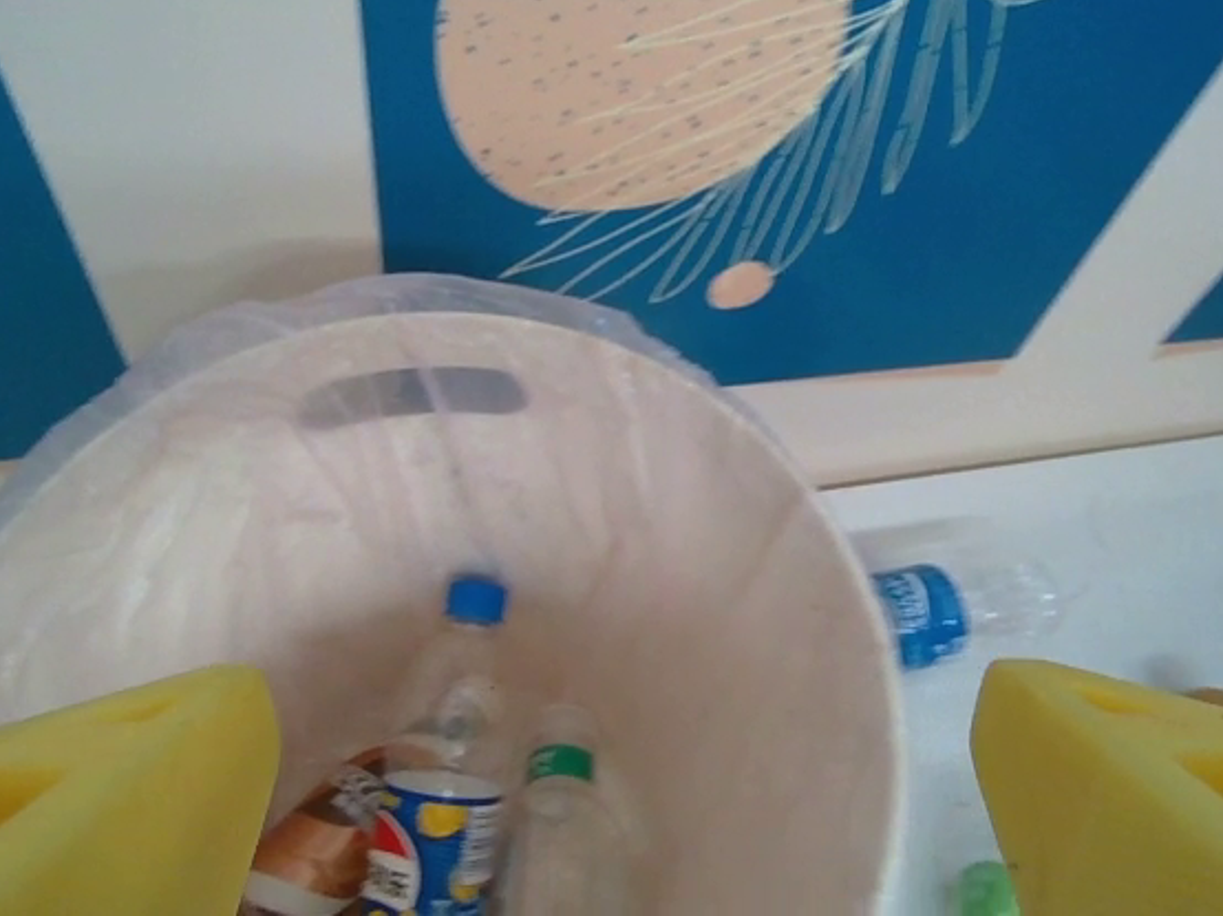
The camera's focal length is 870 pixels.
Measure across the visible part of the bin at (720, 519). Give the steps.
Real size ≈ 26.5 cm
Edge pixels: (13, 473), (893, 667)
Size in the image = sqrt((893 - 13)^2 + (667 - 473)^2) = 901 px
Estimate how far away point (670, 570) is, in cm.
35.7
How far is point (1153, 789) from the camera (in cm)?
6.5
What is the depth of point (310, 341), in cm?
30.5
